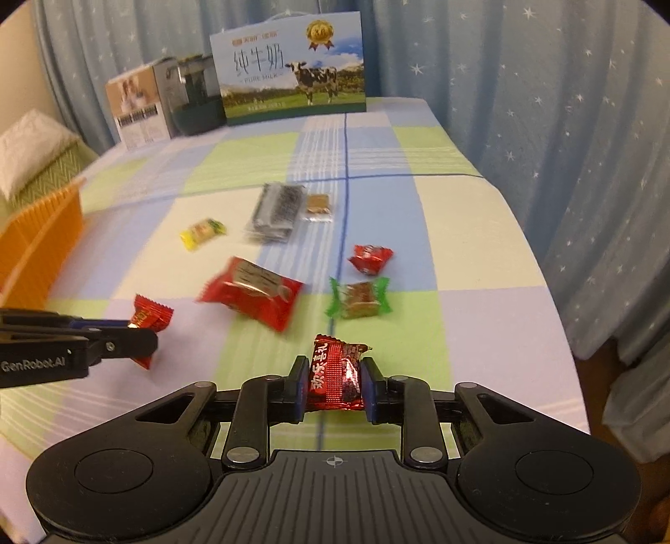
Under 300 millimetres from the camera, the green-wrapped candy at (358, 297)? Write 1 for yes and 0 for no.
1
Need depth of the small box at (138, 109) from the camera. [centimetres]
Approx. 49.0 centimetres
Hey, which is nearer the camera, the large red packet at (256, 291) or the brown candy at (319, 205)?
The large red packet
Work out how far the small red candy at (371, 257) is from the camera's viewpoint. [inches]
Approx. 9.0 inches
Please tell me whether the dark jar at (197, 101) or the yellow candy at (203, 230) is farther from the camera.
The dark jar
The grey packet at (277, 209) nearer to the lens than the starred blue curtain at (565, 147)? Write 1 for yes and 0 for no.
1
